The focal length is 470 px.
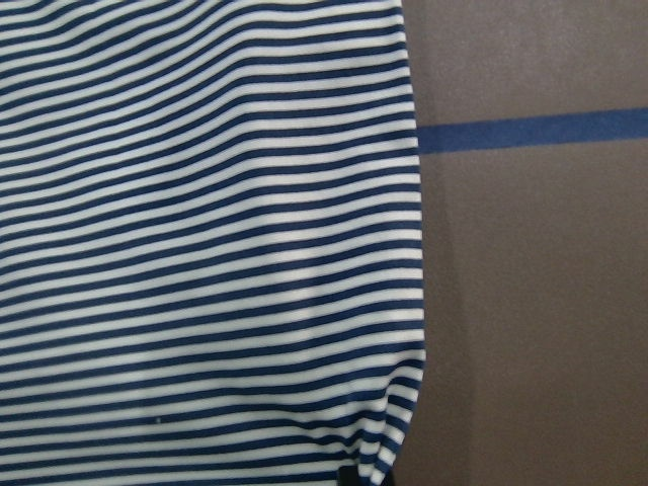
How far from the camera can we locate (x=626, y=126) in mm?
152

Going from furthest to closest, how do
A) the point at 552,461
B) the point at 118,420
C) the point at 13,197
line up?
the point at 13,197
the point at 118,420
the point at 552,461

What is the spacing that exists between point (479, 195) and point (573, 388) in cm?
6.8

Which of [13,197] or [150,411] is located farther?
[13,197]

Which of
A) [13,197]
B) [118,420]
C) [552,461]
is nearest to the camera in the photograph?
[552,461]

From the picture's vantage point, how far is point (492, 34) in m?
0.164

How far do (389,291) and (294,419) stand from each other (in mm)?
52

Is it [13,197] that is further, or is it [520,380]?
[13,197]

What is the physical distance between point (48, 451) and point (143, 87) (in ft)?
0.475

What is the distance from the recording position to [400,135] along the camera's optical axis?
168 mm

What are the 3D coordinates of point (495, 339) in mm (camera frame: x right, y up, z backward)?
(55, -32, -152)

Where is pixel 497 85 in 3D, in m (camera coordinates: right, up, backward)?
(0.059, 0.054, -0.162)

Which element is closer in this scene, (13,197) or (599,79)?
(599,79)

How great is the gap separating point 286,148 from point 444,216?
61mm

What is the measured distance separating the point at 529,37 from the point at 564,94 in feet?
0.077

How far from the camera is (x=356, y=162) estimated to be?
0.169 m

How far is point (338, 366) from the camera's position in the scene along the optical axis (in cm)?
14.9

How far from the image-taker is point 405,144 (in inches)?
6.58

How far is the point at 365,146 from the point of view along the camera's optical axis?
0.170m

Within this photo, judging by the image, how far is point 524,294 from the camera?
0.500ft

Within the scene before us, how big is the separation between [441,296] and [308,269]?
0.046 m

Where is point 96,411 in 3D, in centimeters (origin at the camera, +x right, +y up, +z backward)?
(-8.3, -6.2, -16.9)

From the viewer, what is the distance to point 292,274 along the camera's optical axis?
0.159 meters
